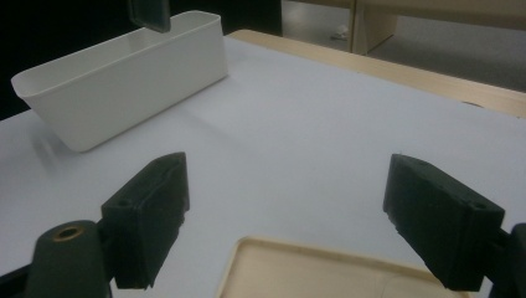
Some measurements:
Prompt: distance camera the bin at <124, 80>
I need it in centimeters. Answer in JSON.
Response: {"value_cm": 34.6}

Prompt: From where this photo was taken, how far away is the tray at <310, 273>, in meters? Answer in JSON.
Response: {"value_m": 0.206}

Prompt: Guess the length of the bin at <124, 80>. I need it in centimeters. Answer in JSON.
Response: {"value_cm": 25.9}

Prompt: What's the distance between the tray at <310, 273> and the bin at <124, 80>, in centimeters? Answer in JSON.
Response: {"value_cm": 31.5}

